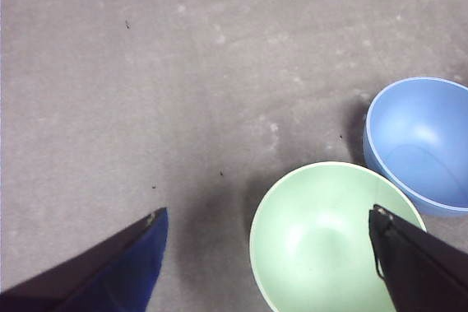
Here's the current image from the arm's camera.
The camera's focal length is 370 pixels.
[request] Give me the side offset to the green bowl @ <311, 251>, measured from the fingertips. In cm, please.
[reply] 4.1 centimeters to the right
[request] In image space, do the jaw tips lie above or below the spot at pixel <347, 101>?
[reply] Below
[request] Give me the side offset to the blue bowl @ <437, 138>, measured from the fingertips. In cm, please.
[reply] 19.0 centimeters to the right
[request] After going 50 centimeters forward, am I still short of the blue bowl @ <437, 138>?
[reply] Nope
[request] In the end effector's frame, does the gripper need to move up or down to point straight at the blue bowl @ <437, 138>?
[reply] Down
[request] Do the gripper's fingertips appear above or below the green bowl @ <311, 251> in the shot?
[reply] Above
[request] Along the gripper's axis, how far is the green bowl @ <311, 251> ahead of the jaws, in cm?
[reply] 19.3 centimeters
